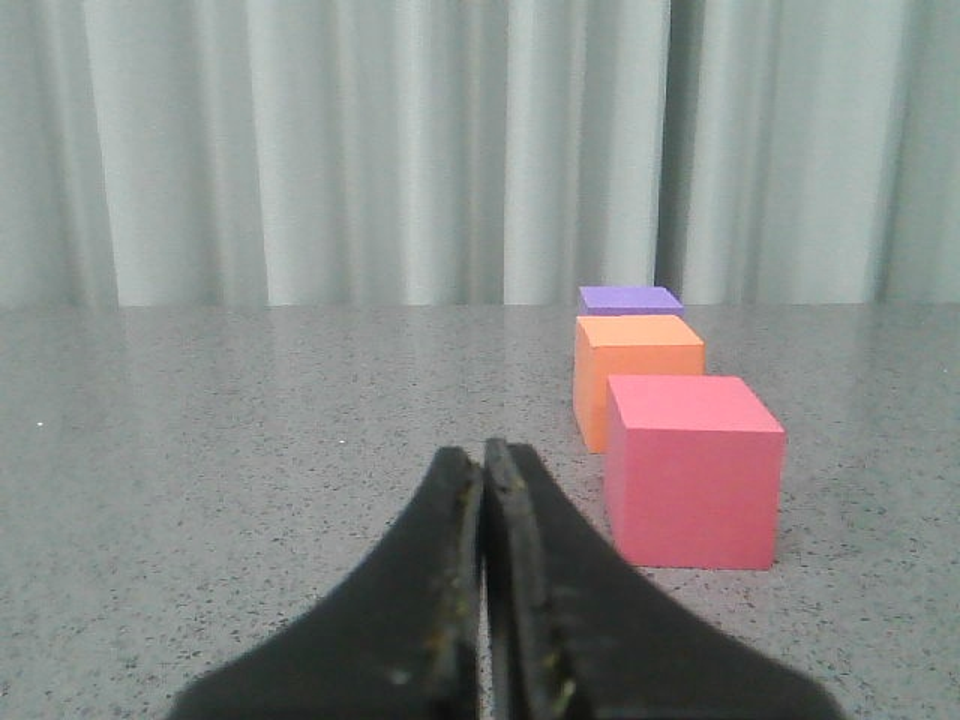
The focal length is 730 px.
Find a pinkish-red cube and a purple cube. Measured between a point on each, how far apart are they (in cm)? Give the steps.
Pinkish-red cube: pixel (695, 446), depth ≈ 28.4 cm
Purple cube: pixel (608, 299), depth ≈ 49.5 cm
Offset in the image plane ≈ 6.5 cm
Depth offset = 49.5 - 28.4 = 21.1 cm
Straight-line distance = √(offset in the image plane² + depth offset²) = √(6.5² + 21.1²) = 22.1 cm
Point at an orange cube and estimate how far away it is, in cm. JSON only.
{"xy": [624, 344], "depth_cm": 38.5}
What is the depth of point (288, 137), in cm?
68.7
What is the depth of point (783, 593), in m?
0.283
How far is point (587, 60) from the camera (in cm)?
68.5
